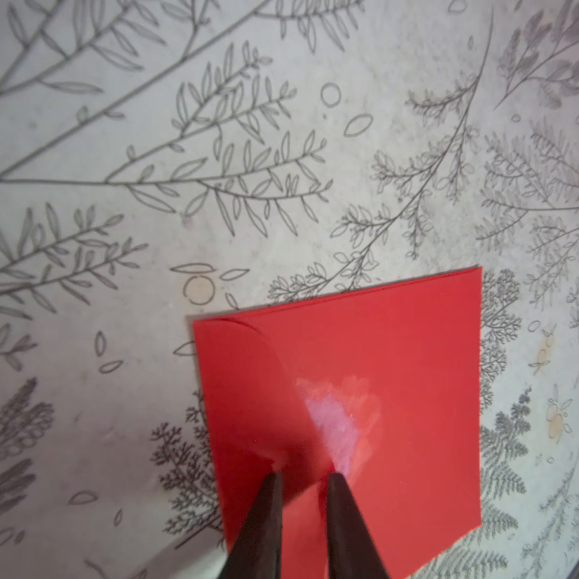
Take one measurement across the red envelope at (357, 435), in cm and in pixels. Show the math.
Physical size ≈ 8.5 cm
Edges: (335, 294), (373, 538)
Size in pixels = √((373 - 335)² + (538 - 294)²) = 247 px
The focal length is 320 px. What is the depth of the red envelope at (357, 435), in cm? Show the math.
Depth = focal length × physical size / size in pixels = 320 × 8.5 / 247 = 11.0 cm
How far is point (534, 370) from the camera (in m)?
0.153
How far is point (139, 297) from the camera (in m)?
0.075
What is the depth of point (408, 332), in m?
0.112
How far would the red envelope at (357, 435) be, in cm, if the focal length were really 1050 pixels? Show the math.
Depth = focal length × physical size / size in pixels = 1050 × 8.5 / 247 = 36.1 cm
